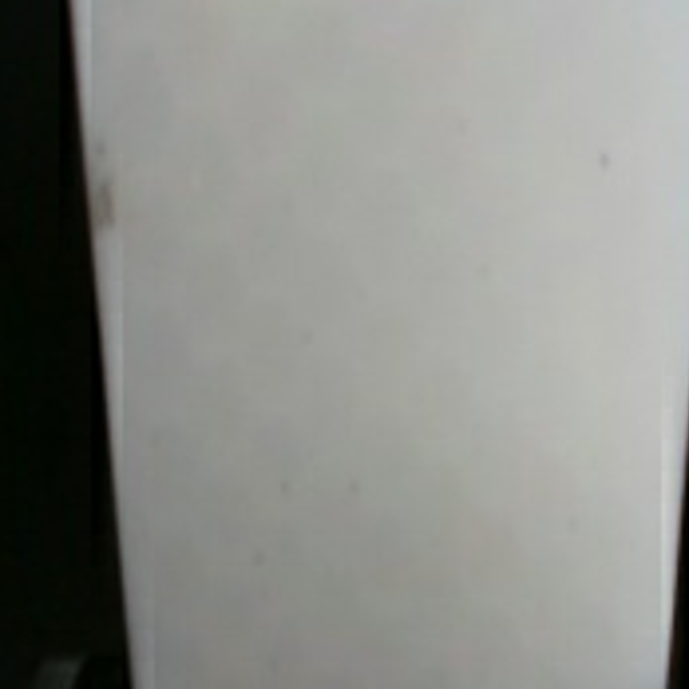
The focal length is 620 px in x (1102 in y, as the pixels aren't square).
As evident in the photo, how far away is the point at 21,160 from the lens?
21.2cm

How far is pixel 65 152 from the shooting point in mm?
214

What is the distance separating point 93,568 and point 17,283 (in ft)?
0.218

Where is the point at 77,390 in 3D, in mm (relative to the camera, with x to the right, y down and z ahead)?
(-97, 9, 229)

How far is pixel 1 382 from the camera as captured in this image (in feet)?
0.739

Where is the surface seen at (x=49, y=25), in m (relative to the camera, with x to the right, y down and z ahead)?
(-0.096, -0.058, 0.206)

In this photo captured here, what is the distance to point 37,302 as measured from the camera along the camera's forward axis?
0.727 feet

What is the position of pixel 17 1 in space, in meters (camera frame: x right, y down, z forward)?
(-0.105, -0.062, 0.204)

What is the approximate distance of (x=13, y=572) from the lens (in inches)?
9.40

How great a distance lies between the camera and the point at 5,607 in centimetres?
24.1

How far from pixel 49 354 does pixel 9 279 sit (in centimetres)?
1.9

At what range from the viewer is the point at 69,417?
0.231 m

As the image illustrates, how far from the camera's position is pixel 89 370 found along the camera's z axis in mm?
228

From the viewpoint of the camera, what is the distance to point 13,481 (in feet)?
0.762
